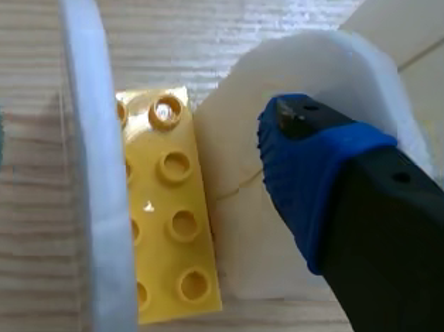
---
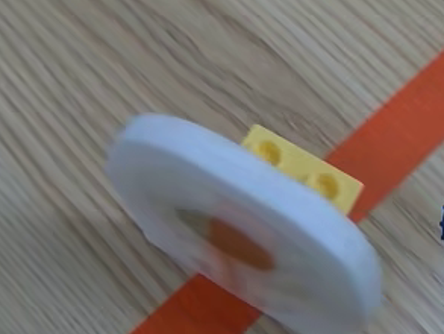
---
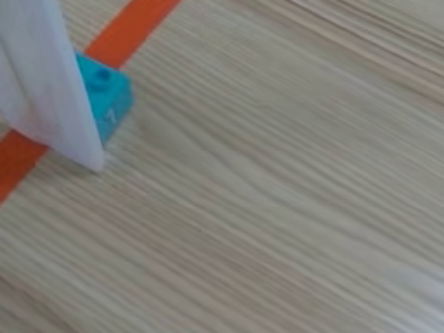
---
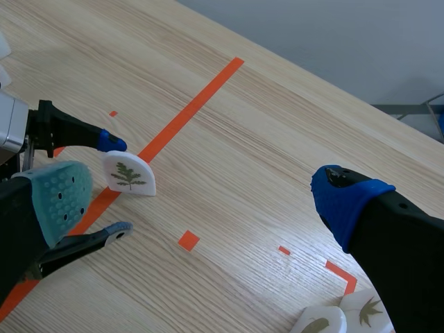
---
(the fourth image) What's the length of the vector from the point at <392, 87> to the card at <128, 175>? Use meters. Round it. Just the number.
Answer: 1.42
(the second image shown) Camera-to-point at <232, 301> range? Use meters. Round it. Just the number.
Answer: 0.15
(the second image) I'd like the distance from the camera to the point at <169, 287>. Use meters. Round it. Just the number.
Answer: 0.16
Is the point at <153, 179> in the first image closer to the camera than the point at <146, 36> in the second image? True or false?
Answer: true
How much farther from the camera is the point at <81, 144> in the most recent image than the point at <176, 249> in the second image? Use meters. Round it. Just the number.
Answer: 0.13
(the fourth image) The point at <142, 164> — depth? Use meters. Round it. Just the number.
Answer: 0.28
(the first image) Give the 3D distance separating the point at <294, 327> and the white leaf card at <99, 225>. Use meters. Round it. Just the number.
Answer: 0.11
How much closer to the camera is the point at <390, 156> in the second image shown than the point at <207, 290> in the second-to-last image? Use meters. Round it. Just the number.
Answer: 0.10
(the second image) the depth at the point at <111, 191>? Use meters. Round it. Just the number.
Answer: 0.17
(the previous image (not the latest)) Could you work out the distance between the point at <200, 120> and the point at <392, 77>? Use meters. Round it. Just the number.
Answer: 0.09
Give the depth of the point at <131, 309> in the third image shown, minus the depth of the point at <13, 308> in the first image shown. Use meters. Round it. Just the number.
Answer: 0.10
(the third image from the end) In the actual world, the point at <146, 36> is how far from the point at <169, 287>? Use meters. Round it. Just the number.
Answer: 0.08
